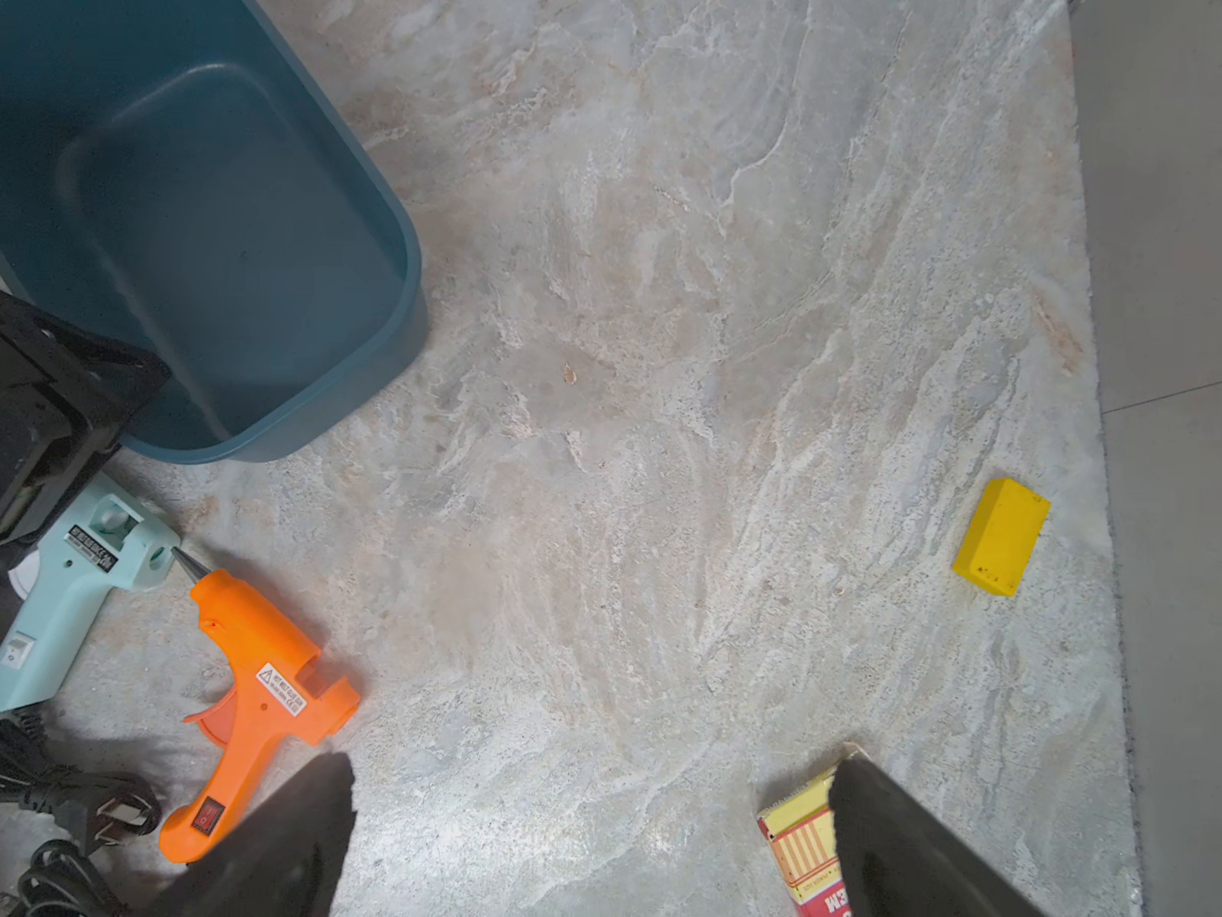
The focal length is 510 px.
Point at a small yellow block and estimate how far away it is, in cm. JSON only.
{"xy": [1011, 510], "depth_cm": 30.6}
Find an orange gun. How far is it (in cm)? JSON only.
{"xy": [268, 708], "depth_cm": 27.0}
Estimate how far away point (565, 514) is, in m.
0.307
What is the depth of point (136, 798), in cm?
26.9
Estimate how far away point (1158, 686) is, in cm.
29.8
